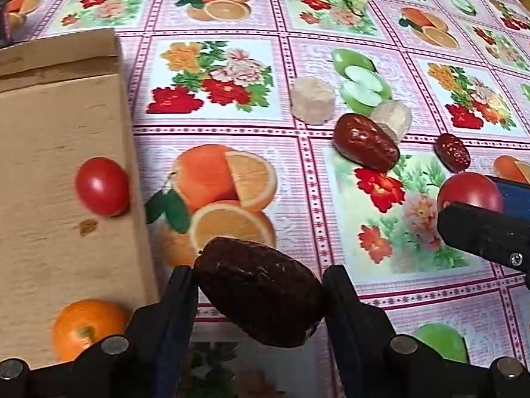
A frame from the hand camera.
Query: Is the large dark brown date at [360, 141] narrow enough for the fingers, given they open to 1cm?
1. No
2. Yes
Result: 1
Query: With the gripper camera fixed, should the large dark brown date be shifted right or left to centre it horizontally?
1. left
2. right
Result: 1
